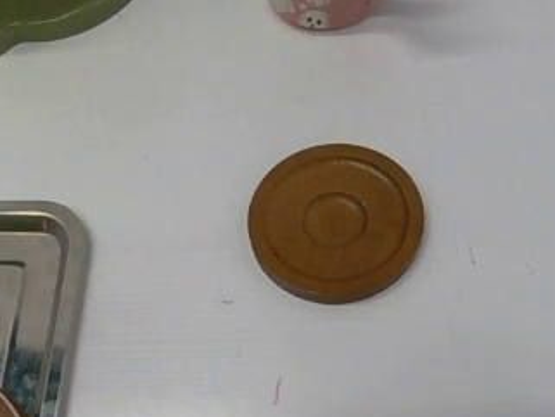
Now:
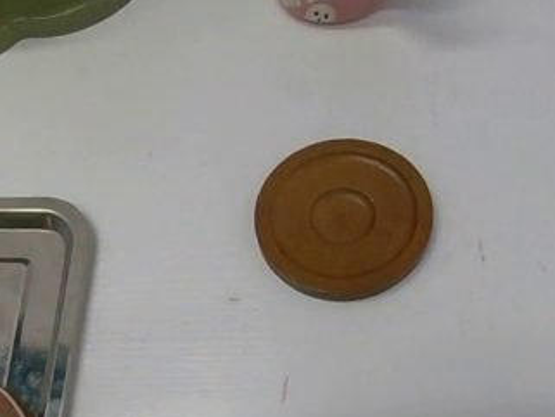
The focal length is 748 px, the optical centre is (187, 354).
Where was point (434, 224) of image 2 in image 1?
[425, 228]
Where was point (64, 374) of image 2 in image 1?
[60, 376]
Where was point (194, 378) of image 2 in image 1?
[188, 379]
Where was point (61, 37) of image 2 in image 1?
[56, 41]
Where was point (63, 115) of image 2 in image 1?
[58, 118]
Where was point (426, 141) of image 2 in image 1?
[417, 146]
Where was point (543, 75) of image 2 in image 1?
[533, 81]
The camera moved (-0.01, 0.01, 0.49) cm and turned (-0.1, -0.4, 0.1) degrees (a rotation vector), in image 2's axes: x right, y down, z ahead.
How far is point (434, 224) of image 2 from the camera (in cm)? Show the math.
In image 1: (425, 228)
Lens distortion: small
Without the rotation = (425, 228) rotated by (0.1, 0.4, -0.1) degrees = (431, 226)
Shift in x = 431 - 434 = -3 px, too small to triangulate
Estimated depth ~ 46.1 cm
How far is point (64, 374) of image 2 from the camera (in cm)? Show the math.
In image 1: (60, 376)
Lens distortion: small
Without the rotation = (60, 376) rotated by (0.1, 0.4, -0.1) degrees = (65, 375)
Shift in x = 65 - 64 = 1 px, too small to triangulate
Estimated depth ~ 46.4 cm
